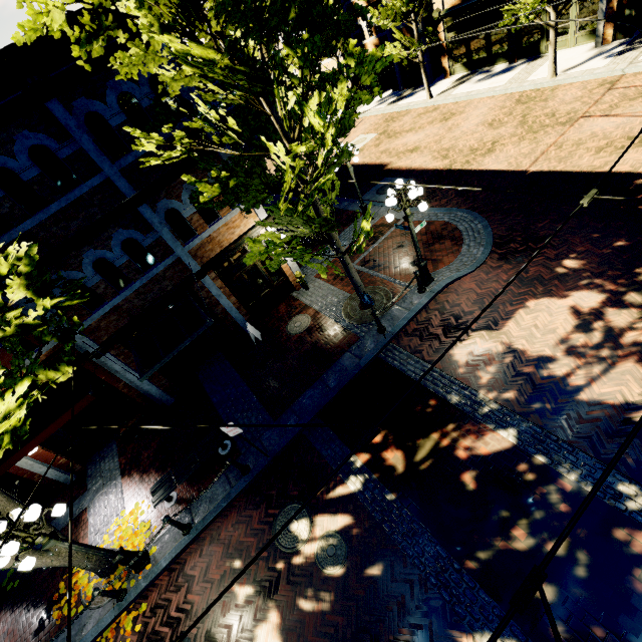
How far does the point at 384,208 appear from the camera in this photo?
605 inches

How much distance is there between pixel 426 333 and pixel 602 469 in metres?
4.80

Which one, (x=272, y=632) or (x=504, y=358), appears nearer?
(x=272, y=632)

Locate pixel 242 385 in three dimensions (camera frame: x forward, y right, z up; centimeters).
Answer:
(1123, -275, -226)

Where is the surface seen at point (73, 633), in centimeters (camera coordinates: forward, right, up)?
(783, -603, -762)

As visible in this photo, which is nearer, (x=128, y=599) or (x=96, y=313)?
(x=128, y=599)

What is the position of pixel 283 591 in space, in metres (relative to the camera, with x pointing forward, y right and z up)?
(6.69, -0.78, -5.64)

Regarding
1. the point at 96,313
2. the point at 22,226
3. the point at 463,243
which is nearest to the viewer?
the point at 22,226

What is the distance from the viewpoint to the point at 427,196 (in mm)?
14734

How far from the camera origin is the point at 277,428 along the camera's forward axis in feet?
30.7

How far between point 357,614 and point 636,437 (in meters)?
6.11

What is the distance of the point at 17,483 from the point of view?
23.6 ft

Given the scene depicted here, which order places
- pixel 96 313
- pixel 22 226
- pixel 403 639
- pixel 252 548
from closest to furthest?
pixel 403 639 < pixel 252 548 < pixel 22 226 < pixel 96 313

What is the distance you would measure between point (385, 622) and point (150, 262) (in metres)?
10.9

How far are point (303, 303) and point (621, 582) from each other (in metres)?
10.8

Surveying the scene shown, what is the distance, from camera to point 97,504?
1036 cm

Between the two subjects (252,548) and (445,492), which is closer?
(445,492)

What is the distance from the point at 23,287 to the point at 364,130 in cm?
2560

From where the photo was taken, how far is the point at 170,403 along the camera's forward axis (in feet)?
40.2

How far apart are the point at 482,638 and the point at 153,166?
12.8m

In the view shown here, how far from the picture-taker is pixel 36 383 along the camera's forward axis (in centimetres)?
625

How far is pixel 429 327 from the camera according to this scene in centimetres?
965

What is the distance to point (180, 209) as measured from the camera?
10.1m
